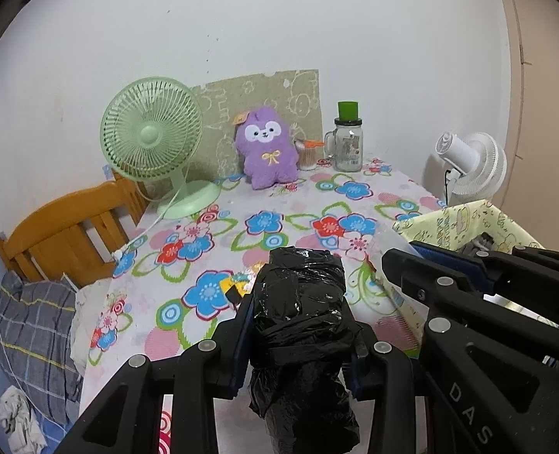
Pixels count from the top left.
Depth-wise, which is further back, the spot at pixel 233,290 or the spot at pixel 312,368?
the spot at pixel 233,290
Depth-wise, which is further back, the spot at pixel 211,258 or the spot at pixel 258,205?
the spot at pixel 258,205
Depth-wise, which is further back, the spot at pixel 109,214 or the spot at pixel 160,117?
the spot at pixel 109,214
